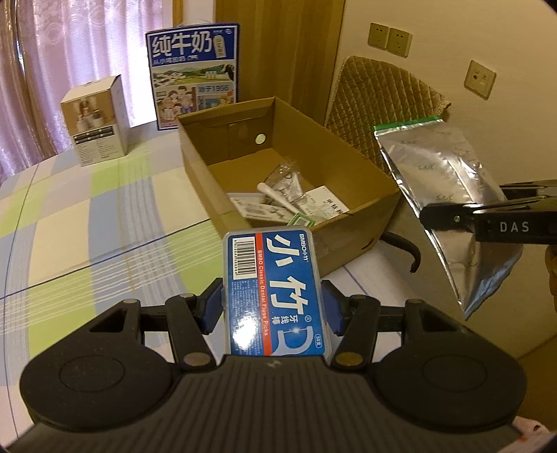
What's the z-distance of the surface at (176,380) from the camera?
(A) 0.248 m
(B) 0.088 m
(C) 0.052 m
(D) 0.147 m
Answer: C
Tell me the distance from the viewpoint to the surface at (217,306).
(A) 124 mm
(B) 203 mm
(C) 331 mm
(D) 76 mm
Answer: A
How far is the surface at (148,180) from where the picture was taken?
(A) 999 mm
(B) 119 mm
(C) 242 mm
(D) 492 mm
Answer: D
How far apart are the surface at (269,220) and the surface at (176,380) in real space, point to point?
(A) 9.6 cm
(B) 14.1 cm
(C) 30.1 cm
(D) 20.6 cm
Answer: C
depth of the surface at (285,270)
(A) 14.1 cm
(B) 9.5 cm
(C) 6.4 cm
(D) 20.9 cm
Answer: A
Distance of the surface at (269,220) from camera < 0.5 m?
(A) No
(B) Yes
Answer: B
